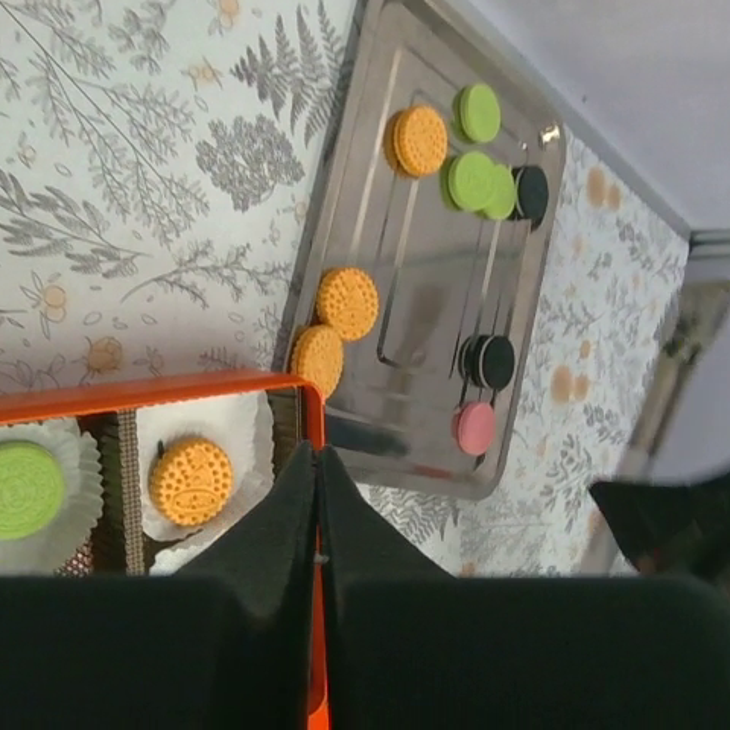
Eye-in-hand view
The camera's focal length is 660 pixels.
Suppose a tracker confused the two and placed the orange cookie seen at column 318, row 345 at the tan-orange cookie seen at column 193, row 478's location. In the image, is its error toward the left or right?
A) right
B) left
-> B
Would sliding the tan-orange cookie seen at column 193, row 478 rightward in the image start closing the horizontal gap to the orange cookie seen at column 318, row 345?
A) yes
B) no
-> A
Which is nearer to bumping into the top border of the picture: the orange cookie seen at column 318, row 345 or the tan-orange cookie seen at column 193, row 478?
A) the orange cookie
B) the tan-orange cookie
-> A
